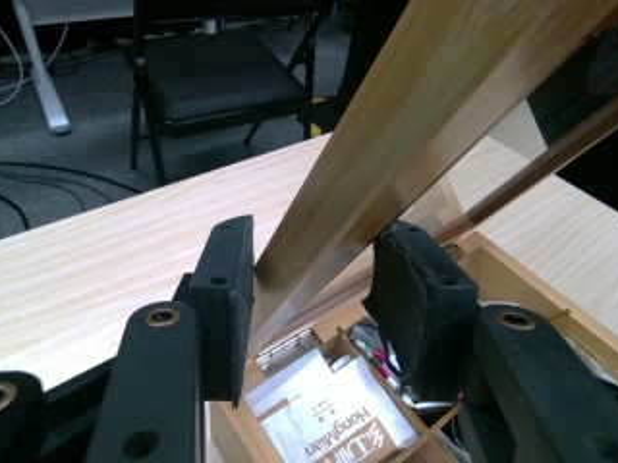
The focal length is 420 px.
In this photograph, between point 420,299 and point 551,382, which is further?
point 420,299

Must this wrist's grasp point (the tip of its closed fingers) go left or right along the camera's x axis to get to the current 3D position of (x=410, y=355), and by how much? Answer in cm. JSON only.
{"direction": "right", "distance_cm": 1.9}

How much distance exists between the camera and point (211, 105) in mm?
965

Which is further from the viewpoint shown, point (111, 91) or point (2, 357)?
point (111, 91)

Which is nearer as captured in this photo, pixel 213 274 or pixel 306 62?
pixel 213 274

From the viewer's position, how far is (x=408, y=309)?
86mm

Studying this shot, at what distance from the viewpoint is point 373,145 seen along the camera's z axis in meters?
0.070

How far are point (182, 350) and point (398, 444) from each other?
18.7 centimetres

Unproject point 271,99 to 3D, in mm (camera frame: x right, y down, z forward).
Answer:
(-94, -327, 1031)

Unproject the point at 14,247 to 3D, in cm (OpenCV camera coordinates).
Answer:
(-25.2, 1.4, 33.9)

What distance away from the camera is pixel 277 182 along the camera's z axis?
1.487 feet

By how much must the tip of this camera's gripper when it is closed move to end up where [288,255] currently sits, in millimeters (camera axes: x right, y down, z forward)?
(-7, -1, -10)

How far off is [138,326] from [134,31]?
2.889 feet

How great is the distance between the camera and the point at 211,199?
0.418m

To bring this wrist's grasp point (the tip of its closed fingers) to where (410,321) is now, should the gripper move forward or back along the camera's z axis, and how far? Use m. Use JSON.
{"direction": "back", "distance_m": 0.029}

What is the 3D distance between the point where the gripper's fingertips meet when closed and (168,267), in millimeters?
266

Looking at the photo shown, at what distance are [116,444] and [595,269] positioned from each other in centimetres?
48.3

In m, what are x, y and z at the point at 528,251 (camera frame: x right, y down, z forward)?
(0.217, 0.020, 0.430)

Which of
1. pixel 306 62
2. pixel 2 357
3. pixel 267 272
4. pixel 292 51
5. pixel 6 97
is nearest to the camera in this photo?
pixel 267 272

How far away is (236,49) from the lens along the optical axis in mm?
1173

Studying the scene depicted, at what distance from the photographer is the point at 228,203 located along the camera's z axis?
419mm

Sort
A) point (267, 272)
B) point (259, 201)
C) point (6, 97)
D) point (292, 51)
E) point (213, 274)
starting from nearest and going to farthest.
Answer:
point (213, 274) → point (267, 272) → point (259, 201) → point (6, 97) → point (292, 51)

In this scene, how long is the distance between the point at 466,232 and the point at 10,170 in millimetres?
1488

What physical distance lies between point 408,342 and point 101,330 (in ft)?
0.920

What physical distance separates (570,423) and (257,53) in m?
1.257

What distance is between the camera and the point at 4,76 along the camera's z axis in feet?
5.557

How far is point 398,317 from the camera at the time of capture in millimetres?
91
